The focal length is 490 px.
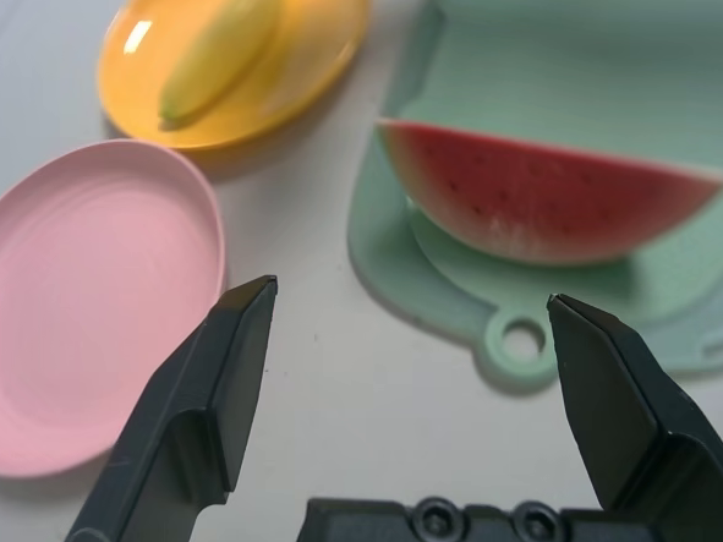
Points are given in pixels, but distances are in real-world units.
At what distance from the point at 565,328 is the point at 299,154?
0.707 feet

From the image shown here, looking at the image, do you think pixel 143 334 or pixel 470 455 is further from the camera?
pixel 143 334

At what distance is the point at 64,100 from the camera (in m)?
0.397

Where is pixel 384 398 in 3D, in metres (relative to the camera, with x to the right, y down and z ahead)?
(0.011, 0.058, 0.219)

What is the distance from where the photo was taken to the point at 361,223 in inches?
10.12

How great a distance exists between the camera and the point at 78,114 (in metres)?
0.384

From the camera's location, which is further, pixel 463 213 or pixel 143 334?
pixel 143 334

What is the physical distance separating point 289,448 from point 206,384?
0.508 ft

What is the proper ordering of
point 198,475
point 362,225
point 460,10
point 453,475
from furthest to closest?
1. point 460,10
2. point 362,225
3. point 453,475
4. point 198,475

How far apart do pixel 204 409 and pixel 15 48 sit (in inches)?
20.47

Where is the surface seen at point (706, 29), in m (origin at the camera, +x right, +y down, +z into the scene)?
(0.180, -0.126, 0.247)

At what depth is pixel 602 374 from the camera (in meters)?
0.095

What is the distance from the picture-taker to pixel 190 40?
1.193 feet

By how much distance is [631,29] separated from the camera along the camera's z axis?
260 mm

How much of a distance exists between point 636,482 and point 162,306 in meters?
0.246

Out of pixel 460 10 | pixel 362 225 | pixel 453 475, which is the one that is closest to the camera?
pixel 453 475

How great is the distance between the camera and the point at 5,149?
15.54 inches

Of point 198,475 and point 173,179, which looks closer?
point 198,475

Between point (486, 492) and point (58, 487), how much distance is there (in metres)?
0.219

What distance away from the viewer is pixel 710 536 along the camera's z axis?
0.232ft

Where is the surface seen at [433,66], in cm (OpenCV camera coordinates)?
(4.4, -12.3, 29.2)

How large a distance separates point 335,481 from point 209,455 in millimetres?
142

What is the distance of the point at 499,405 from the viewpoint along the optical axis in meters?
0.203
